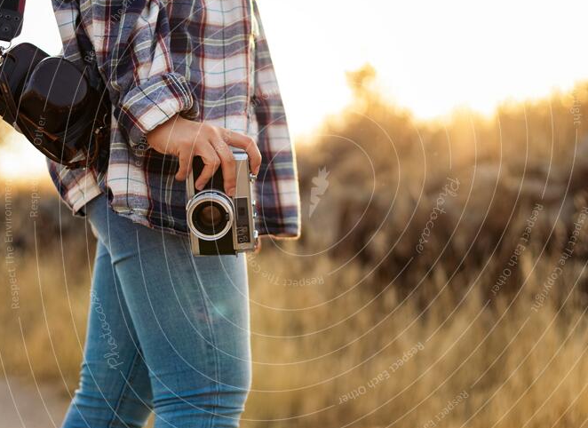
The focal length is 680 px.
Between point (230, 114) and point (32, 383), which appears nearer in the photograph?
point (230, 114)

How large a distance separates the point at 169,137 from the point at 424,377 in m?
1.59

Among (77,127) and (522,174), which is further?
(522,174)

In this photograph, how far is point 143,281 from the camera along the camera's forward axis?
109 cm

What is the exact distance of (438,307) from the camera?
8.40 ft

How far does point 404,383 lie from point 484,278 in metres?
0.54

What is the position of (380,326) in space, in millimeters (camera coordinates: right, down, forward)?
(327, 424, 2557)

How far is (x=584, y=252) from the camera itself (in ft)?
7.87

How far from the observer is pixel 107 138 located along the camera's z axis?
3.74ft

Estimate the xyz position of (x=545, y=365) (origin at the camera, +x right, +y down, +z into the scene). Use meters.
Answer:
(0.82, 0.49, 2.19)

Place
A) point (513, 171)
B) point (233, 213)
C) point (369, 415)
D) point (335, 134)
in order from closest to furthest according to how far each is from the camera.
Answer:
point (233, 213) < point (369, 415) < point (513, 171) < point (335, 134)

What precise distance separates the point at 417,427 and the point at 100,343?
125 cm

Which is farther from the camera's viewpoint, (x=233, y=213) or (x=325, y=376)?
(x=325, y=376)

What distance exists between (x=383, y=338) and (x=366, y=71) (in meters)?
0.99

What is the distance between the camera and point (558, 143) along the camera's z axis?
2675 mm

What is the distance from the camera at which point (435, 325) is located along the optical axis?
2493 millimetres

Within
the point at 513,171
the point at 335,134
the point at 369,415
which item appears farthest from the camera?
the point at 335,134

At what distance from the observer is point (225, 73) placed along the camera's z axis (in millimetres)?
1131

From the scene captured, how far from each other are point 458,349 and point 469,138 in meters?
0.90

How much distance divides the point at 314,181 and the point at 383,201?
0.45m

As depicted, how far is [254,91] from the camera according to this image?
1228 mm

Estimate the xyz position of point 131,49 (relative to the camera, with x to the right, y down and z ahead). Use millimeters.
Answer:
(-245, -248, 1034)

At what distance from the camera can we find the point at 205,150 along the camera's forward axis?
1012mm
